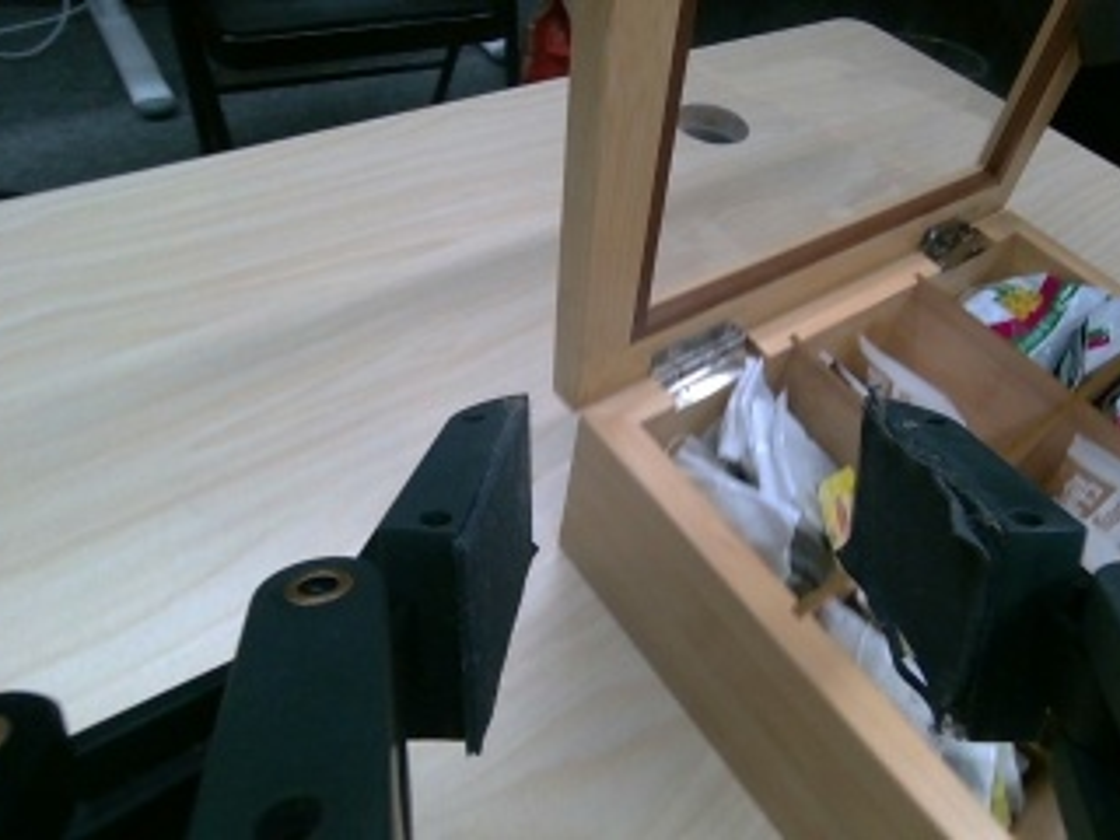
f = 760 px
To grasp the hinge @ <698, 365>, what opening width is needed? Reply in plain English.

Around 1.7 centimetres across.

